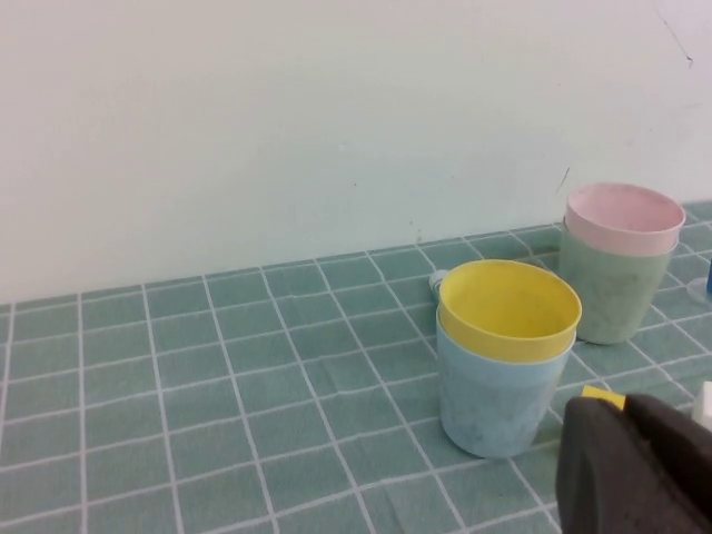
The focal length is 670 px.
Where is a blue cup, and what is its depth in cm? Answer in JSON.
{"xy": [495, 401], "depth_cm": 38.5}
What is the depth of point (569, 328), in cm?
36.3
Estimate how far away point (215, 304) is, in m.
0.56
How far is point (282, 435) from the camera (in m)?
0.44
